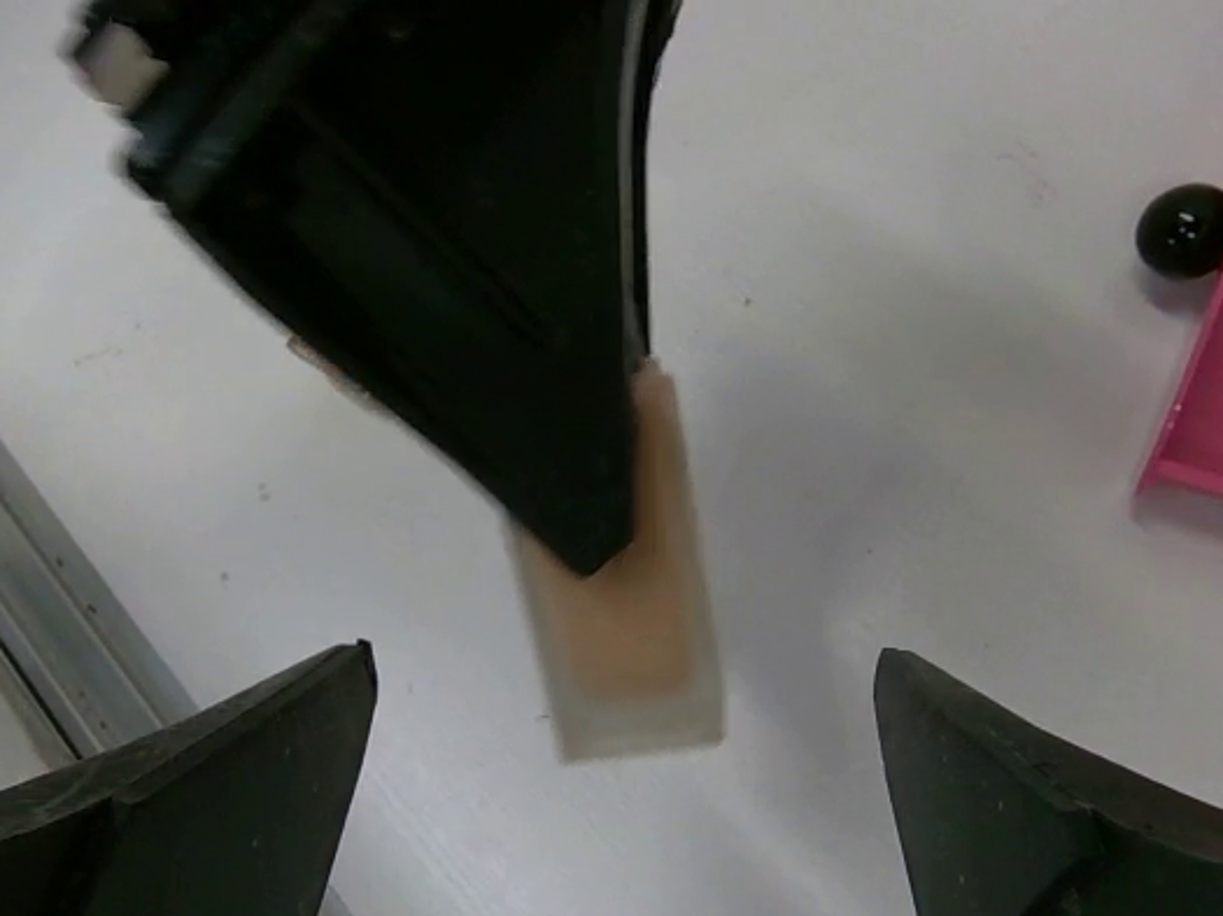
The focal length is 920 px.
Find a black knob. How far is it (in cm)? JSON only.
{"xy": [1184, 231], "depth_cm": 29.1}
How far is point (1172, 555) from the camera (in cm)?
30.3
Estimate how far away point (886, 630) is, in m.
0.322
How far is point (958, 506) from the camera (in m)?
0.324
